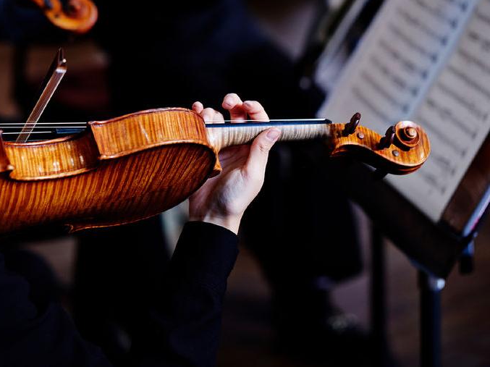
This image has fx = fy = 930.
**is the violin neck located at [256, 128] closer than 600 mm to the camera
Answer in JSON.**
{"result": false}

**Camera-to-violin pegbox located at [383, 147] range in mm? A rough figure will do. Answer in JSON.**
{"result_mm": 993}

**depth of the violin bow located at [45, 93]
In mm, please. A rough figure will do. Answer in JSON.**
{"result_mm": 972}

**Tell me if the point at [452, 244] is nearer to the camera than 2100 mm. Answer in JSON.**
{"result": true}

